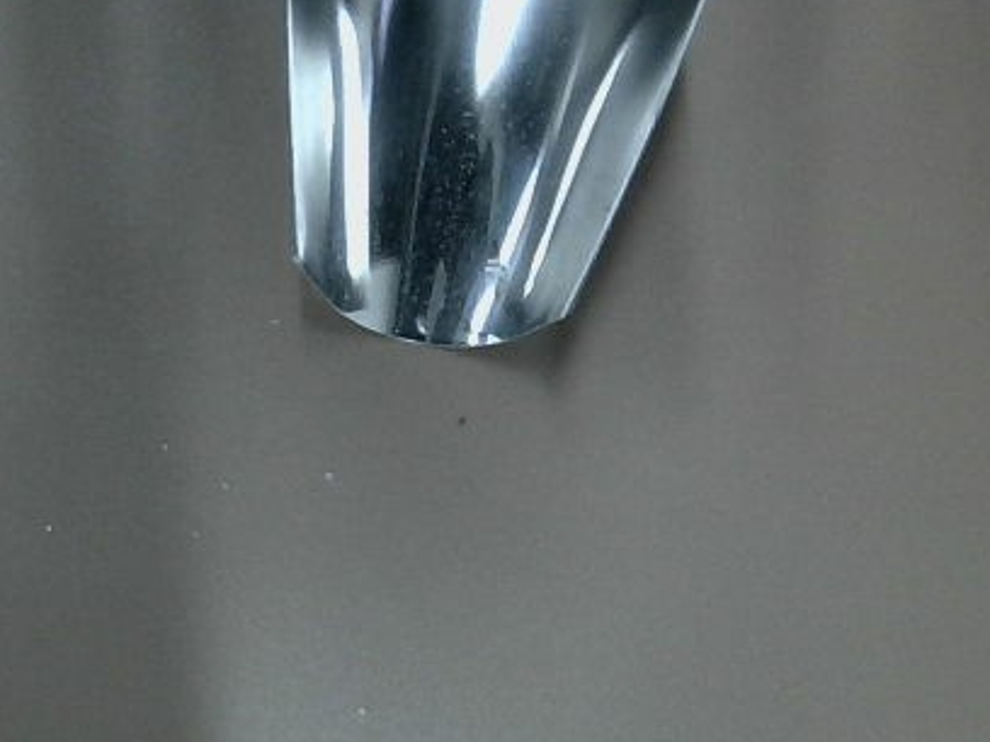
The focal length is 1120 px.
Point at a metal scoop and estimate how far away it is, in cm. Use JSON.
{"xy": [491, 37], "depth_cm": 26.9}
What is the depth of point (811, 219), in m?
0.291
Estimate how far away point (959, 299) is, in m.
0.293
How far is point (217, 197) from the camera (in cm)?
29.1
